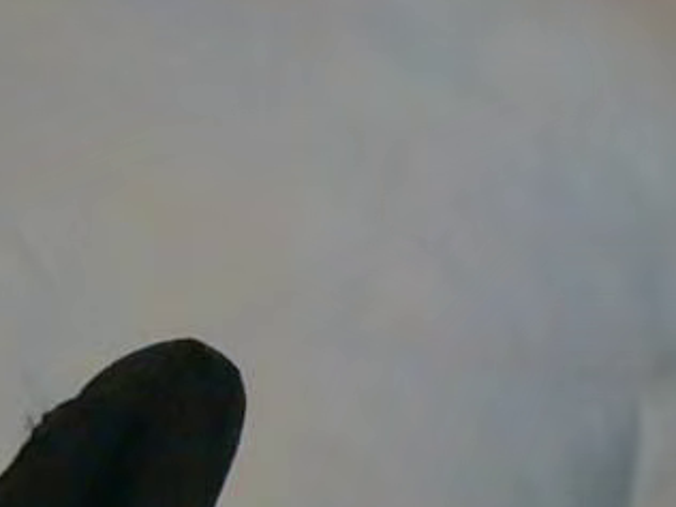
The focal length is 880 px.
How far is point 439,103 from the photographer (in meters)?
0.32

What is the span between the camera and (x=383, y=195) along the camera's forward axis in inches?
11.95

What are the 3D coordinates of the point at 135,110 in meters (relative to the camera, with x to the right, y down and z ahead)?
(-0.084, -0.060, 0.389)

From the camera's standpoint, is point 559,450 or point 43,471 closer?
point 43,471

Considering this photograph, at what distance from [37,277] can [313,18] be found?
0.15 metres

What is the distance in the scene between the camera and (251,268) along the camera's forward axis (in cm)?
30.4

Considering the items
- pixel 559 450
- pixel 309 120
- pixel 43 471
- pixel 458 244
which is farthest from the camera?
pixel 309 120

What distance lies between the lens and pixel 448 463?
243mm

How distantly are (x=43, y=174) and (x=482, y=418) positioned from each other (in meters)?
0.23

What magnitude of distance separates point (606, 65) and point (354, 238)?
0.11m

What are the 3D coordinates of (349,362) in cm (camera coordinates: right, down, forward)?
(0.4, 3.3, 26.7)

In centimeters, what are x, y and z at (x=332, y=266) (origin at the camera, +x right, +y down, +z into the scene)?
(-0.1, 0.5, 29.2)

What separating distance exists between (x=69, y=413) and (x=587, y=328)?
0.20 metres

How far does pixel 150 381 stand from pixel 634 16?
279mm

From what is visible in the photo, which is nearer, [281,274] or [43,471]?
[43,471]

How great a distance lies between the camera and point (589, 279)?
263 millimetres

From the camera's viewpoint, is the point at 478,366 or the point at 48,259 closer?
the point at 478,366

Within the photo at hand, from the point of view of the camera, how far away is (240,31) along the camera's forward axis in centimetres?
39.7

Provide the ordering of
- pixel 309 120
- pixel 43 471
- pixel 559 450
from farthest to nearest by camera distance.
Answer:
pixel 309 120
pixel 559 450
pixel 43 471

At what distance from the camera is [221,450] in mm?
97

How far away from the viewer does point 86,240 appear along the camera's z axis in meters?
0.34

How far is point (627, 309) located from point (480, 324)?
45 mm

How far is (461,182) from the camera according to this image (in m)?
0.29
